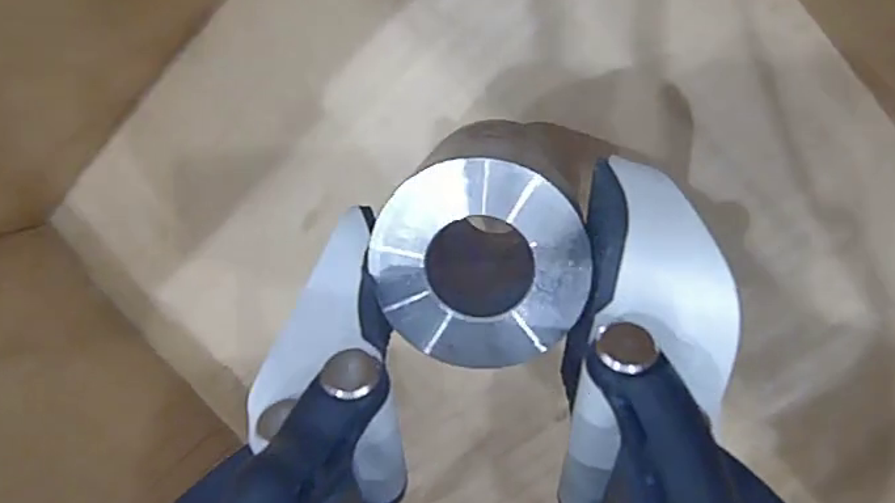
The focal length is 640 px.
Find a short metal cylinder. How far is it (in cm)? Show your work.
Pixel: (477, 262)
Edge pixels: (376, 285), (579, 215)
Span in pixels = √((579 − 376)² + (285 − 215)²) = 215 px
Real span ≈ 3.7 cm
Depth = focal length × real span / span in pixels = 640 × 3.7 / 215 = 11.0 cm
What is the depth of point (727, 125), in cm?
17.3
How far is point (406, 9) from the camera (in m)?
0.180
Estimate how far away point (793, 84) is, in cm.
16.8
